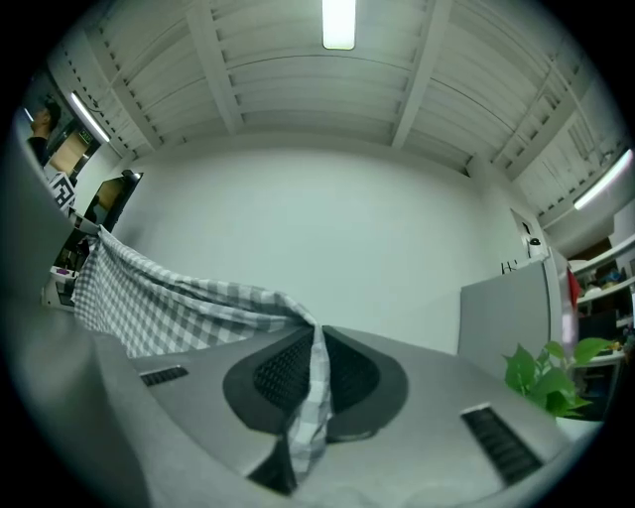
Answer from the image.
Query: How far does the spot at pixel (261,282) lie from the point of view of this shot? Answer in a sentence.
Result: The depth of the spot at pixel (261,282) is 71.1 centimeters.
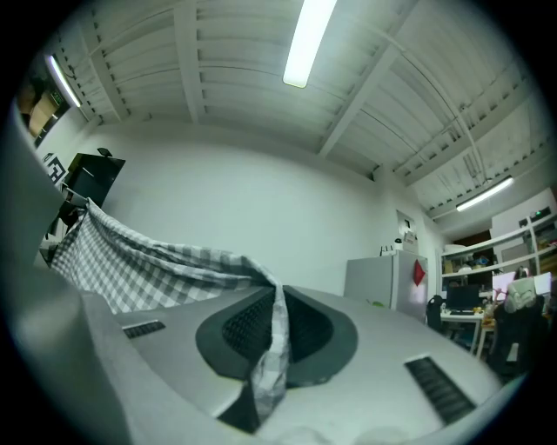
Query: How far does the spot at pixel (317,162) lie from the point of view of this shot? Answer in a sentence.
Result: The depth of the spot at pixel (317,162) is 147.8 centimeters.
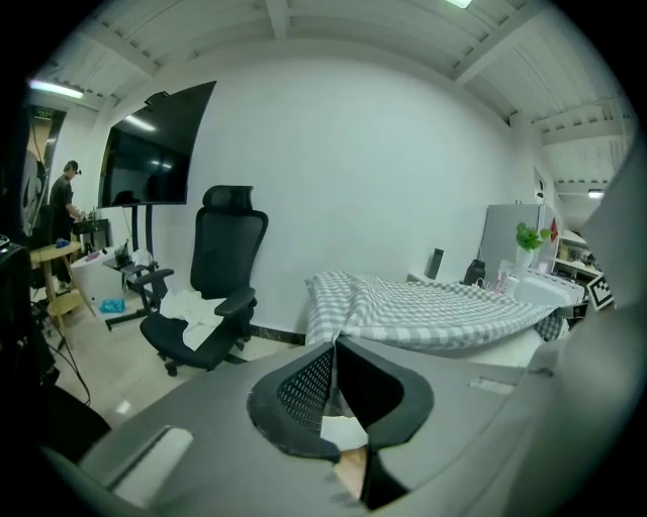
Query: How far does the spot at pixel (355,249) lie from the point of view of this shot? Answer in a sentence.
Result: The depth of the spot at pixel (355,249) is 100.3 centimeters.
